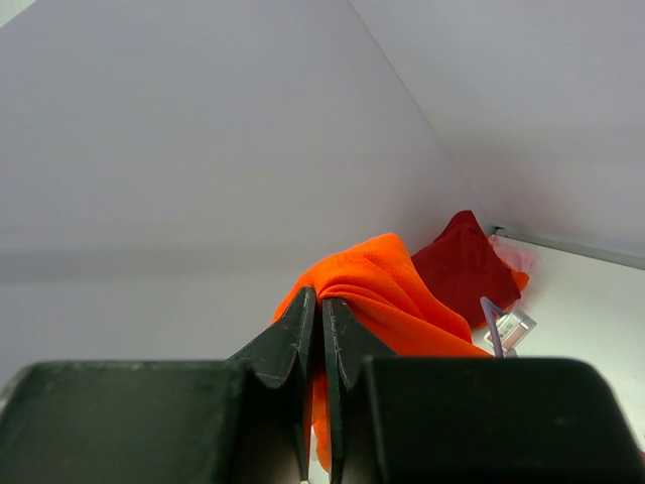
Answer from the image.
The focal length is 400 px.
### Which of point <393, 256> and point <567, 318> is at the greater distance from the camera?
point <567, 318>

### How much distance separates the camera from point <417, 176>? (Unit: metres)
0.910 m

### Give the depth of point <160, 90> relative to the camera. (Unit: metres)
0.672 m

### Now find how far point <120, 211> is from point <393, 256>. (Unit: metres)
0.653 m

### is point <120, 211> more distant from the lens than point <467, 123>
no

